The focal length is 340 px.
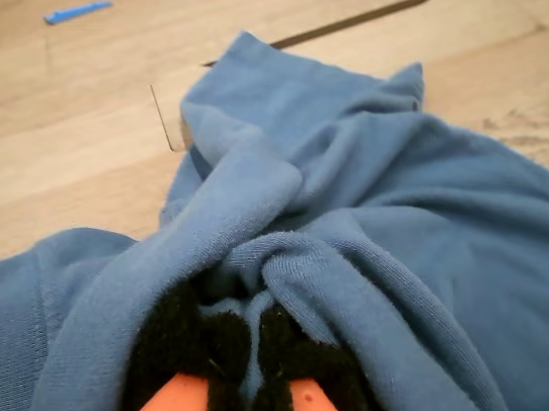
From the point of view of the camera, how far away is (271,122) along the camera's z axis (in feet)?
0.839

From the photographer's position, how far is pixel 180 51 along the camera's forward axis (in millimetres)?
311

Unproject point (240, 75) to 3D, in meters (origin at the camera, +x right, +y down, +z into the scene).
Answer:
(-0.028, -0.108, 0.282)

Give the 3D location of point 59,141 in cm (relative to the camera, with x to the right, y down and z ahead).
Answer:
(-16.8, -5.0, 25.0)

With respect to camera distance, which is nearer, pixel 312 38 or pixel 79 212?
pixel 79 212

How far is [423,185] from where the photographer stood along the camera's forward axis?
8.68 inches

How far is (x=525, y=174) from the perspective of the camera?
22.1 centimetres

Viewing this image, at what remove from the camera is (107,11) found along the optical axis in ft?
1.178

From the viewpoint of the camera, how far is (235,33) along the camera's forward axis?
32.3cm

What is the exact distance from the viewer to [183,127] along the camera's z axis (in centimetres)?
25.7

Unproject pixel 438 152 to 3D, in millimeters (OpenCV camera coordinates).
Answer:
(101, -33, 230)

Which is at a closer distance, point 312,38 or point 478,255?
point 478,255

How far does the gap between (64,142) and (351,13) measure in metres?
0.284

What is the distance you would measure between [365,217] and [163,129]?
16.0 cm

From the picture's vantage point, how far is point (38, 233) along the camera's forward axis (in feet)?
0.678

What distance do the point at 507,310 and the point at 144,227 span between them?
200 millimetres

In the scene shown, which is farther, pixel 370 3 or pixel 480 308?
pixel 370 3

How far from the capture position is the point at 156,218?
21.1 centimetres

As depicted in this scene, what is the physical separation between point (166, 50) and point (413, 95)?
218mm

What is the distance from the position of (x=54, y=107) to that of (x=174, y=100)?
0.107 metres

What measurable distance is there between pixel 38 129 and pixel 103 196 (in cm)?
10.2
